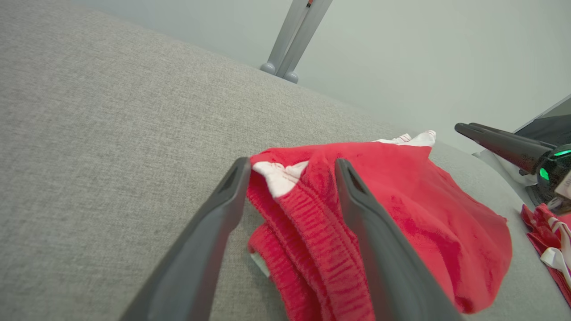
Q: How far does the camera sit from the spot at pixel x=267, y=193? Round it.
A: around 12 centimetres
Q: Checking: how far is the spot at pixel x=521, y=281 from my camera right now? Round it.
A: around 24 centimetres
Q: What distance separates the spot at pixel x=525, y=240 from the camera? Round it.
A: around 32 centimetres
